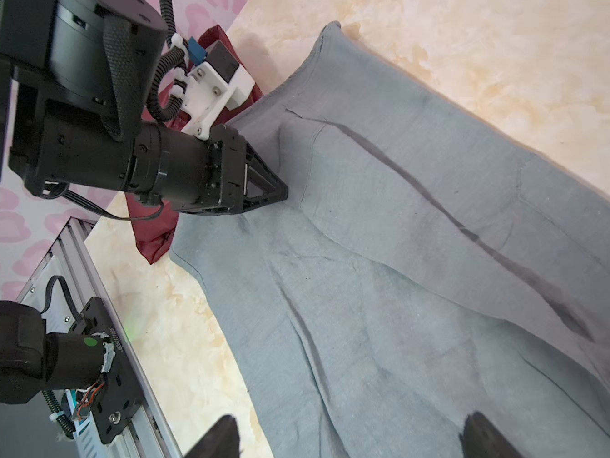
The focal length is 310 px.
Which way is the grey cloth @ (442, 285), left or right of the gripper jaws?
Right for the grey cloth @ (442, 285).
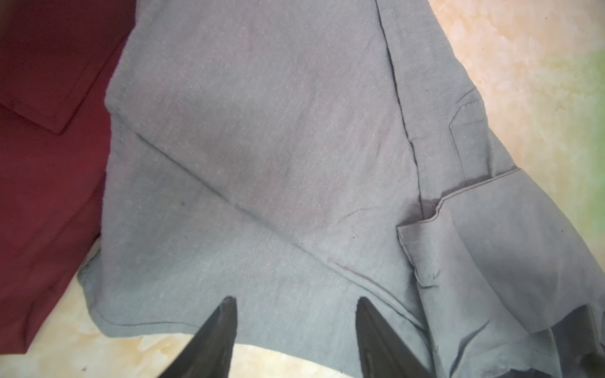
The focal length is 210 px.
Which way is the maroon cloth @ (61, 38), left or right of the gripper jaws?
Left for the maroon cloth @ (61, 38).
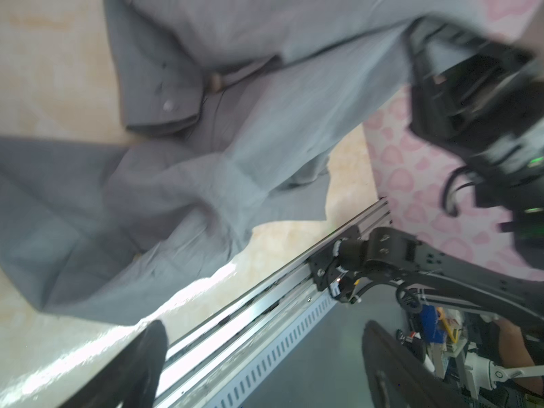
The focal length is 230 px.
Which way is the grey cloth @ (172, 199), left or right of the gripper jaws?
Left for the grey cloth @ (172, 199).
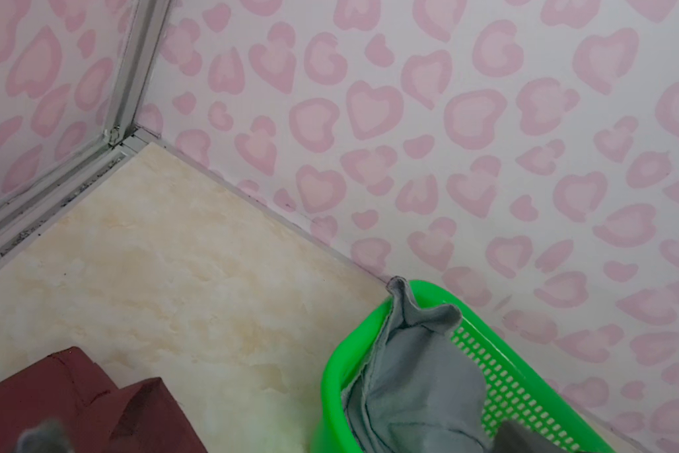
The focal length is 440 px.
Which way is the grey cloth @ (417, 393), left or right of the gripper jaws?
Right for the grey cloth @ (417, 393).
